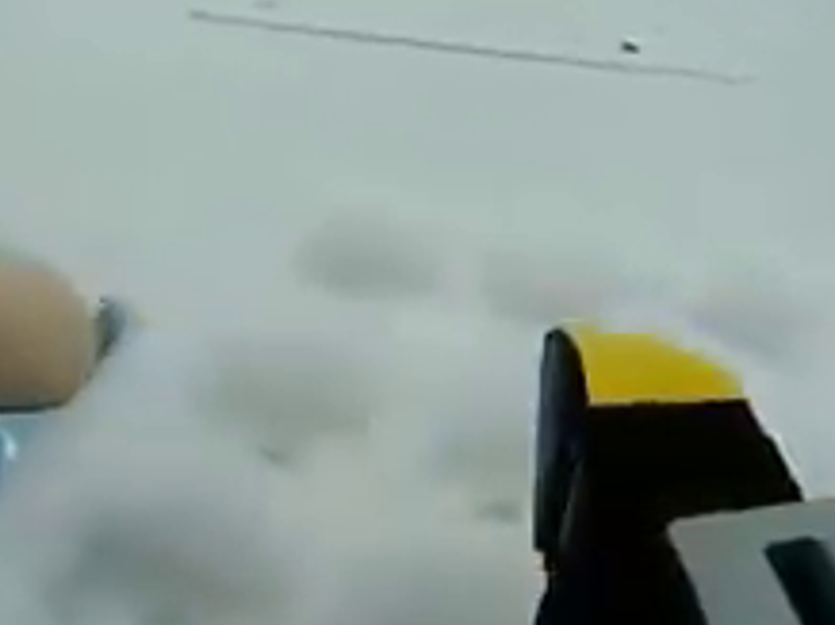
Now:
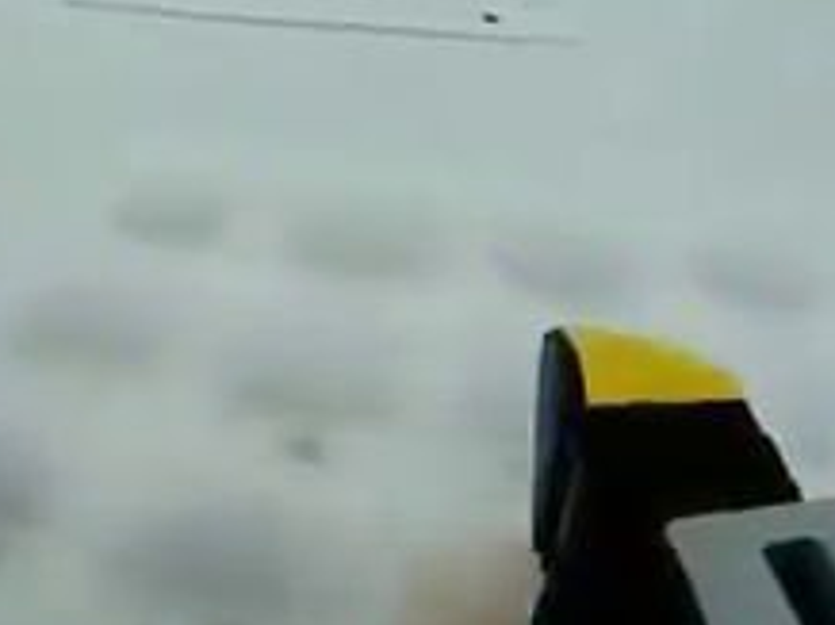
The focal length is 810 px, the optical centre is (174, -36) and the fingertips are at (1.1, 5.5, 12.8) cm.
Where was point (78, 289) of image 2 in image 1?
[211, 323]
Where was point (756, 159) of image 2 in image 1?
out of view
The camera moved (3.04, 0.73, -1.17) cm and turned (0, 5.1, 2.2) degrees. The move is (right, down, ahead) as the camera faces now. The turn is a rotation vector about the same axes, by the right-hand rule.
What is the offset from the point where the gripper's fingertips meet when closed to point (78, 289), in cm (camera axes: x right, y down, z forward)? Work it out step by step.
In image 1: (211, 323)
Lens distortion: too large to triangulate
Estimated depth ~ 19.1 cm
Right of the camera ~ -2.4 cm
Down from the camera ~ 8.1 cm
Offset = (right, down, depth) - fingertips = (-2.4, 8.1, 19.1) - (1.1, 5.5, 12.8) = (-3.5, 2.6, 6.3) cm
Between the fingers? no
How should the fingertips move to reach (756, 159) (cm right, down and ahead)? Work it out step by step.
In image 1: out of view, so can't triangulate
Estimated depth ~ 24.1 cm
Right of the camera ~ 21.9 cm
Down from the camera ~ 7.3 cm
Offset = (right, down, depth) - fingertips = (21.9, 7.3, 24.1) - (1.1, 5.5, 12.8) = (20.8, 1.8, 11.3) cm
Between the fingers? no
